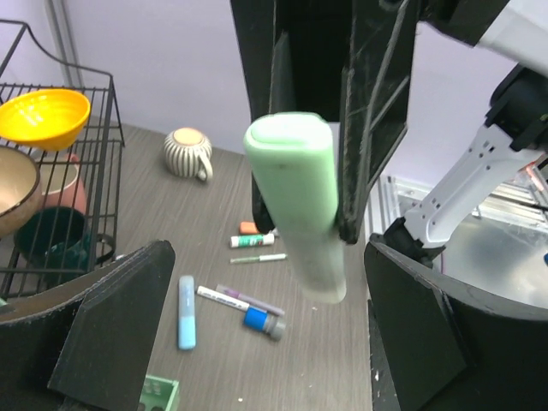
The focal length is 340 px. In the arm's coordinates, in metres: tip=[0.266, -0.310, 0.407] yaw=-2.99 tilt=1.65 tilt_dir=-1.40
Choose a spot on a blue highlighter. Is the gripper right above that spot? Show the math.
Blue highlighter: at (187, 320)
Spot straight below the gripper: below the picture
Offset right in the picture ≈ -0.060 m
Offset up in the picture ≈ 0.136 m
Picture right, in the arm's axes = (cos(yaw), sin(yaw)) = (cos(-2.99), sin(-2.99)) = (-0.989, -0.151)
Picture up, in the arm's axes = (-sin(yaw), cos(yaw)) = (0.151, -0.989)
Move = offset right × picture right + offset up × picture up = -0.060 × (-0.989, -0.151) + 0.136 × (0.151, -0.989) = (0.080, -0.125) m
Target = tip + move = (0.266, -0.310) + (0.080, -0.125) = (0.346, -0.435) m
Length of the move = √(0.080² + (-0.125)²) = 0.148 m
Lined up (within 0.02 m)? 0.148 ≥ 0.02, so no
